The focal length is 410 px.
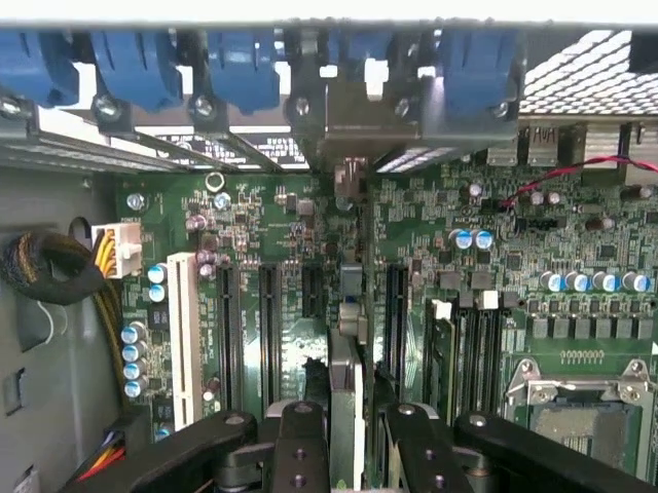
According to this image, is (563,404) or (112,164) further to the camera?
(563,404)

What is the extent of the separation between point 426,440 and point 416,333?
111 mm

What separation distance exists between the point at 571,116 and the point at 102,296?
214 mm

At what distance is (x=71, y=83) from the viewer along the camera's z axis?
0.253 feet

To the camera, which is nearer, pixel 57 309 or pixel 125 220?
pixel 57 309

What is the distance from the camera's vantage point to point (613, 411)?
8.02 inches

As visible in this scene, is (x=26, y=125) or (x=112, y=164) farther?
(x=112, y=164)

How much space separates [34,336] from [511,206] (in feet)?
0.660

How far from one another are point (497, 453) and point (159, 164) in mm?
149

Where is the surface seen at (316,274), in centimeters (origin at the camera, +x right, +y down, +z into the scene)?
(-0.6, 1.1, 19.5)

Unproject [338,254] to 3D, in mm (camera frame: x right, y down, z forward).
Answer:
(5, 1, 197)

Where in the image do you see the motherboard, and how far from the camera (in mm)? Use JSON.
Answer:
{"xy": [256, 235], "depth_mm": 196}

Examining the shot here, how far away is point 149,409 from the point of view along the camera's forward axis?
0.202 m

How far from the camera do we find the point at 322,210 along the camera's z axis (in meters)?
0.194

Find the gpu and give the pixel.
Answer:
(348,411)

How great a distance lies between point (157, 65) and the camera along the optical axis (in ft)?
0.231

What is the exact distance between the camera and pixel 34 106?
3.30 inches

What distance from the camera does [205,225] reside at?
0.195 metres

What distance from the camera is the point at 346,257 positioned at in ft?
0.640
